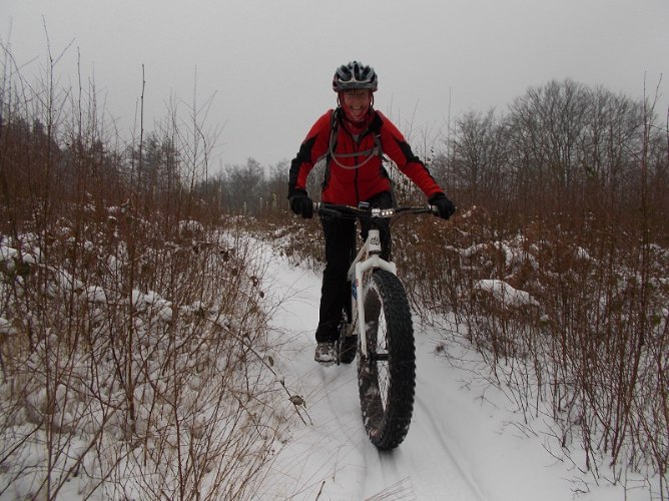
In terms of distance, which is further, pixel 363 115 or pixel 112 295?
pixel 363 115

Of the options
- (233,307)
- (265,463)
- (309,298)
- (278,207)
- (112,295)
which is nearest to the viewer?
(265,463)

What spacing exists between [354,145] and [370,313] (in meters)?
1.17

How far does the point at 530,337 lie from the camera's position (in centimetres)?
236

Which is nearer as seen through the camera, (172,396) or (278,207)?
(172,396)

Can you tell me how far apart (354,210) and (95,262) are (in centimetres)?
157

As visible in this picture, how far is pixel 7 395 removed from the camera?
1.58 metres

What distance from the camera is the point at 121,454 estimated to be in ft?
5.01

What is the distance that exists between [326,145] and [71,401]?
6.66 ft

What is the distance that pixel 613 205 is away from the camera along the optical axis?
210cm

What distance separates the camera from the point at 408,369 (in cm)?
173

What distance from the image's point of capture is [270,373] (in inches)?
104

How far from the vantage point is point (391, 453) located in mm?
1930

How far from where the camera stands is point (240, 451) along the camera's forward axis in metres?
1.50

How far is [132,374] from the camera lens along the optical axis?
2057mm

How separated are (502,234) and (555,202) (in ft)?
1.53

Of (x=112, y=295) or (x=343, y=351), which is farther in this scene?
(x=343, y=351)

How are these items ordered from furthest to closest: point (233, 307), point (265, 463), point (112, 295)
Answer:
point (233, 307)
point (112, 295)
point (265, 463)

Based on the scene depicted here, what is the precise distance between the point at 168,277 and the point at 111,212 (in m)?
0.58

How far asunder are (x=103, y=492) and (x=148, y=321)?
0.73 metres

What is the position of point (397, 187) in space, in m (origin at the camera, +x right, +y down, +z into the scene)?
(0.76, -0.76, 4.55)

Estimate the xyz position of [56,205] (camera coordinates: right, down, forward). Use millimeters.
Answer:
(-1607, -258, 2168)

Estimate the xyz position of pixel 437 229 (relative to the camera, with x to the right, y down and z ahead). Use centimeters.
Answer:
(105, -21, 382)
